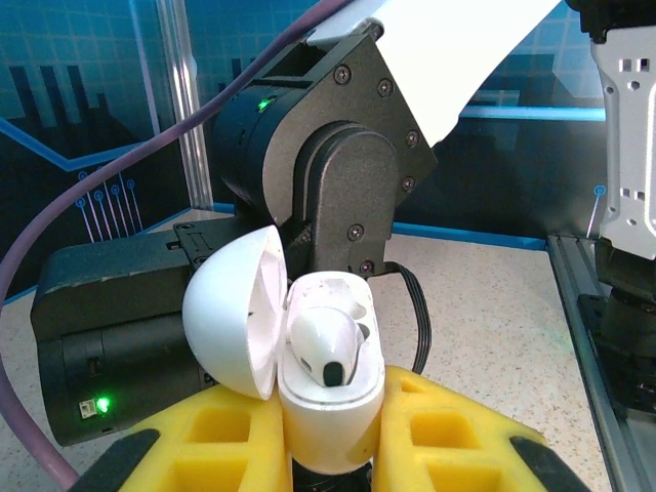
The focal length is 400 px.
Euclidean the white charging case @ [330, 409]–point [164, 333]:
9.3 centimeters
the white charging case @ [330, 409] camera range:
6.5 centimeters
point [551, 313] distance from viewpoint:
48.8 centimeters
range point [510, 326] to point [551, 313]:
6.5 centimeters
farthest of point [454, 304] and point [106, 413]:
point [454, 304]
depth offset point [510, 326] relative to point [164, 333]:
32.9 centimeters
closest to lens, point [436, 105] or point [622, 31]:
point [436, 105]
